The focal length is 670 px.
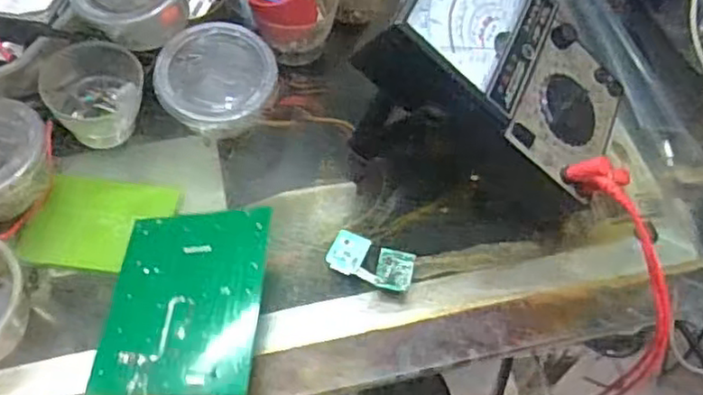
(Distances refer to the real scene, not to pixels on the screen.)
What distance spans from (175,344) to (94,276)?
0.122m

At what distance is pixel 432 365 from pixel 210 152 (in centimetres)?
23.0

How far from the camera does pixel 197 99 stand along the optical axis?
0.445m

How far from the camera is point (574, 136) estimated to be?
42.7 centimetres

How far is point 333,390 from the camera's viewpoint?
1.238ft

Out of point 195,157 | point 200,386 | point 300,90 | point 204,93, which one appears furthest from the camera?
point 300,90

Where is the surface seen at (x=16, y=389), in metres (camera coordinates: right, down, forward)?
(-0.189, 0.108, 0.371)

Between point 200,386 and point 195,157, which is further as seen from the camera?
point 195,157

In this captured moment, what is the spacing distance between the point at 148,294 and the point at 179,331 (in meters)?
0.035

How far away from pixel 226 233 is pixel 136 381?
0.316 feet

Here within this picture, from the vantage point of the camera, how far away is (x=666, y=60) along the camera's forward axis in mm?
638

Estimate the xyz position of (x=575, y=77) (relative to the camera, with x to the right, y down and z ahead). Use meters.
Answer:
(0.144, -0.078, 0.437)

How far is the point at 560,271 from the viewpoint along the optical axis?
42.7 cm

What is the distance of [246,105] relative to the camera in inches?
17.52

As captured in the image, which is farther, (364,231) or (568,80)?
(364,231)

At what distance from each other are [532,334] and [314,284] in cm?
13.3

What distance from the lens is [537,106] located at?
1.345 feet

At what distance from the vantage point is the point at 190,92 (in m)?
0.445

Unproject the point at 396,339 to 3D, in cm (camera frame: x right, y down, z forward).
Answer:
(2.6, 8.4, 39.6)

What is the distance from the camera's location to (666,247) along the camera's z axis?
448mm

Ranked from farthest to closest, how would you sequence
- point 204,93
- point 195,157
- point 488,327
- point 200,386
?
1. point 195,157
2. point 204,93
3. point 488,327
4. point 200,386

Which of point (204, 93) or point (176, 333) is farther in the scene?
point (204, 93)

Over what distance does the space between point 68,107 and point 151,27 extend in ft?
0.261
